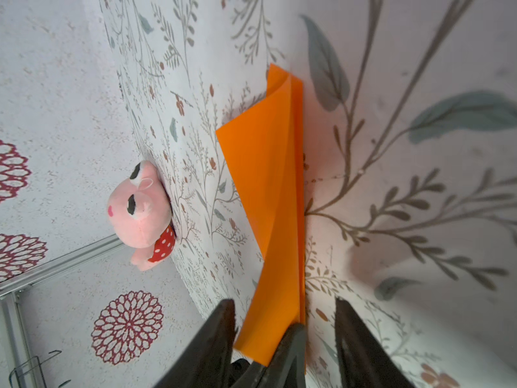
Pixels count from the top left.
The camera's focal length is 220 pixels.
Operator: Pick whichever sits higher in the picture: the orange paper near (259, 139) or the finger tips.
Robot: The orange paper near (259, 139).
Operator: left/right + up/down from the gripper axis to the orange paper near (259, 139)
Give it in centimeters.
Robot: Left by 1.1 cm; up by 6.0 cm.
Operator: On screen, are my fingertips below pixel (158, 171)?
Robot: Yes.
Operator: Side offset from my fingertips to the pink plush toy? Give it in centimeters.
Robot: Left by 21.0 cm.
